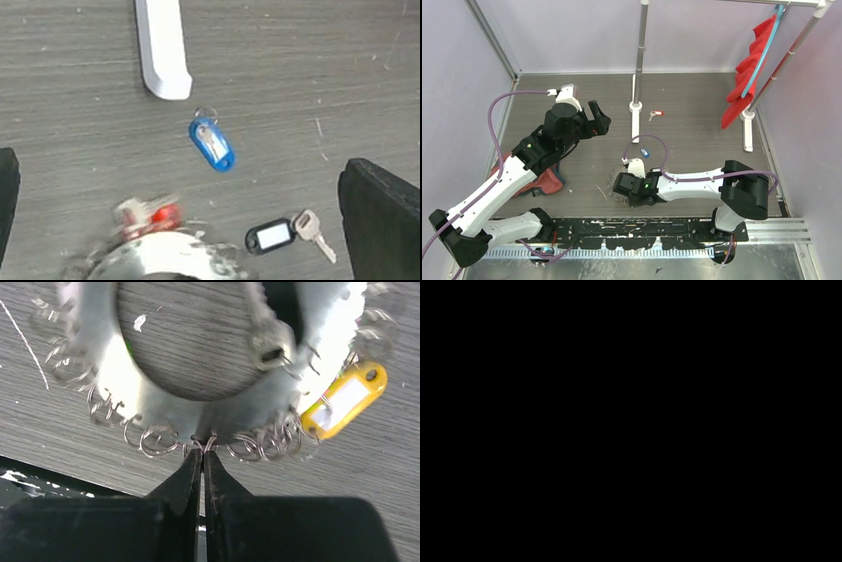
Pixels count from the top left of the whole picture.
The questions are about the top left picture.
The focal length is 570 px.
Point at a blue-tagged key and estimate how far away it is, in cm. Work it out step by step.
Pixel: (212, 144)
Edge pixels: (195, 117), (230, 169)
Apparent size = √((230 - 195)² + (169 - 117)²) = 63 px
Physical size ≈ 5.1 cm
Depth = focal length · physical size / apparent size = 570 · 5.1 / 63 = 46.1 cm
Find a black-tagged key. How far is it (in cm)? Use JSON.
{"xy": [270, 237], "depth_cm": 46.4}
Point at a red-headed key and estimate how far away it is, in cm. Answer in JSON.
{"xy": [150, 216], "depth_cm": 42.6}
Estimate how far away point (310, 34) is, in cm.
52.8
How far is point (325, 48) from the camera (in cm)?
53.3
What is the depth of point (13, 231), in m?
0.384
